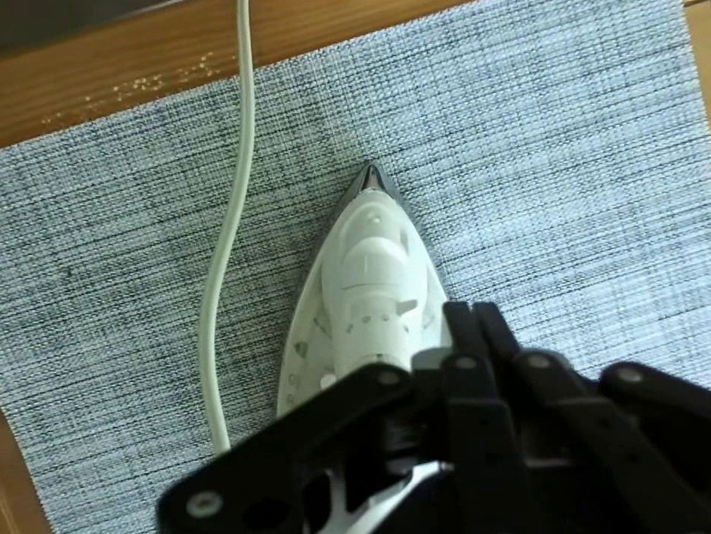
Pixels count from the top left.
How far is the mat at column 114, row 243 from me, looking through this camera?

About 0.328 m

